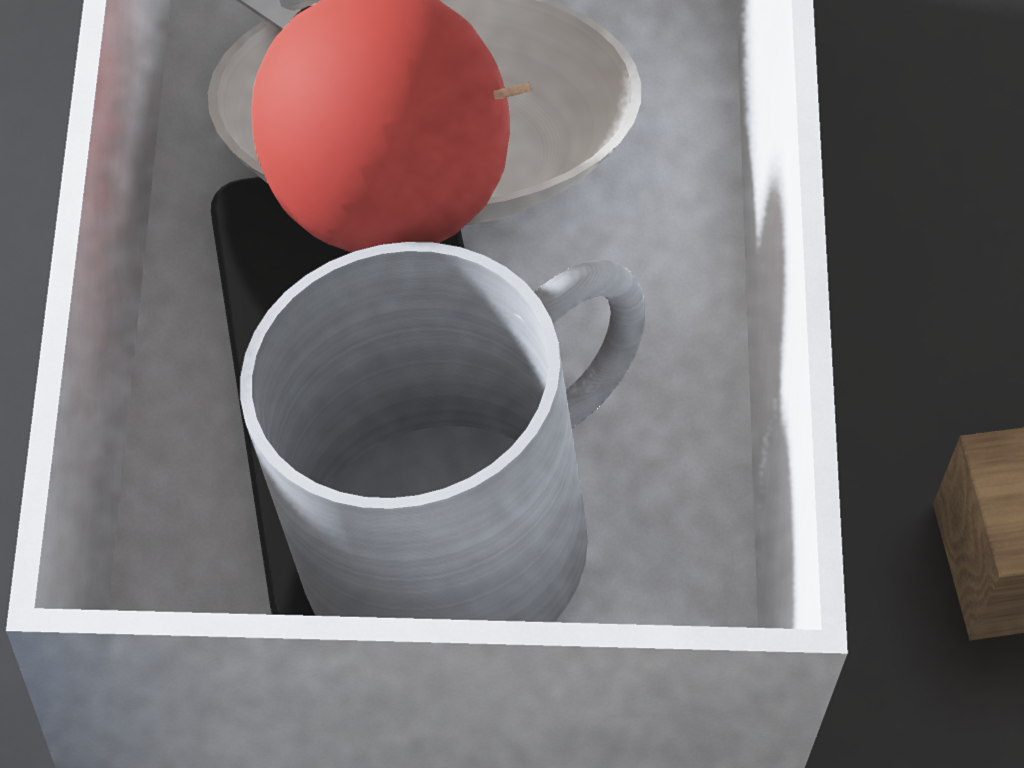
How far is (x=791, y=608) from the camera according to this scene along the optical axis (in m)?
0.658

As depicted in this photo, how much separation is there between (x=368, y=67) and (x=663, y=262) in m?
0.164

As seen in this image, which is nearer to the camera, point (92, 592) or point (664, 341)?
point (92, 592)

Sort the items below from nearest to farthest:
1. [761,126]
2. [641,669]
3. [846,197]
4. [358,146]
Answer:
[641,669], [358,146], [761,126], [846,197]

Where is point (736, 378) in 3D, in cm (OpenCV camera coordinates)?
(6.9, -0.2, 77.0)

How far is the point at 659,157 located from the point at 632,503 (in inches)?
4.92

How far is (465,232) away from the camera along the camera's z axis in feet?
2.602

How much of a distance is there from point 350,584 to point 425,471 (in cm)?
7.4

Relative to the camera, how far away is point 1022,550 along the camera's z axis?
0.698 metres

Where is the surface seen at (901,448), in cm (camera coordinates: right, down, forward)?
(11.8, 2.0, 76.4)

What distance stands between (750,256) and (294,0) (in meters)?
0.180

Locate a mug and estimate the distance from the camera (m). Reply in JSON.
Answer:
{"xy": [427, 415], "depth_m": 0.737}

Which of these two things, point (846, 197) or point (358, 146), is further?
point (846, 197)

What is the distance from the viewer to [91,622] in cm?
59.8

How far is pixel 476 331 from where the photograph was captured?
0.696 m

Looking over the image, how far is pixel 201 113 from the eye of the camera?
812 millimetres

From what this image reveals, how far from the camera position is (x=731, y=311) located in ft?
2.566

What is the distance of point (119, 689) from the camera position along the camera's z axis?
627 millimetres
